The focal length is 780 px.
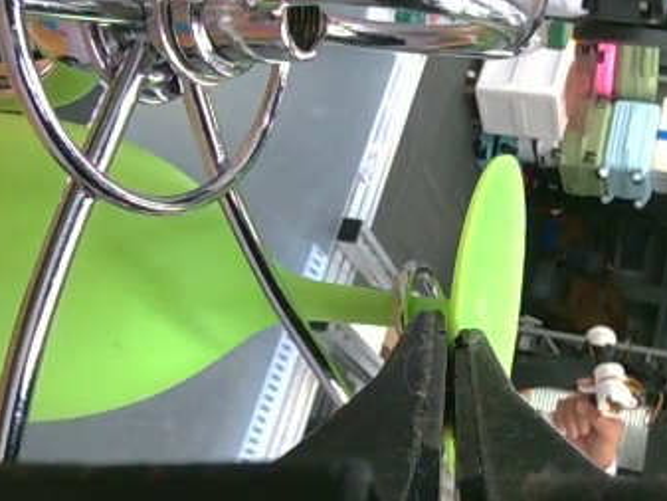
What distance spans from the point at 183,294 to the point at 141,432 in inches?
19.75

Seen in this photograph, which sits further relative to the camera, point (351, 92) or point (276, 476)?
point (351, 92)

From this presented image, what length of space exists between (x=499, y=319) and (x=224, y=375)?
0.601 metres

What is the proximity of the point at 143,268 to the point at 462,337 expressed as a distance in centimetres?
8.0

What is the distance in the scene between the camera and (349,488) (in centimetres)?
3.9

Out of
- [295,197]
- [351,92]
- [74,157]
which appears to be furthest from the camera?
[351,92]

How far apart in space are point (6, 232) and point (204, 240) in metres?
0.040

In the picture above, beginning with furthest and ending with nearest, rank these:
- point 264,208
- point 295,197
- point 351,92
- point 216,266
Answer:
1. point 351,92
2. point 295,197
3. point 264,208
4. point 216,266

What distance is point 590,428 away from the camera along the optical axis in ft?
3.375

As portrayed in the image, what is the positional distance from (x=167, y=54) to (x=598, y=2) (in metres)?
0.429

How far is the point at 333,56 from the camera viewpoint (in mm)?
835

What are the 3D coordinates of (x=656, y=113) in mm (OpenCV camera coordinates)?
(1683, -715, 3830)

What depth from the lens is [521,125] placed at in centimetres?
386.7

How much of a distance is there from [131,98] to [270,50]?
2.0cm

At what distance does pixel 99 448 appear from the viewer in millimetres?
602

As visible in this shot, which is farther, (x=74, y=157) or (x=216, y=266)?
(x=216, y=266)

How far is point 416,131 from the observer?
327.8cm

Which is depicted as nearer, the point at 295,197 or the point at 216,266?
the point at 216,266

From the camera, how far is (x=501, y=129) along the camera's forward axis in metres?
3.951

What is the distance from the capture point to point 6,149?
179 mm

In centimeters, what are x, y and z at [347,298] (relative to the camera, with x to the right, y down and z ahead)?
(0.3, 1.0, 16.9)

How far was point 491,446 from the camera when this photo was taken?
0.081 meters

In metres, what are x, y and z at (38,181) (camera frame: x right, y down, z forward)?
(-0.062, -0.015, 0.175)
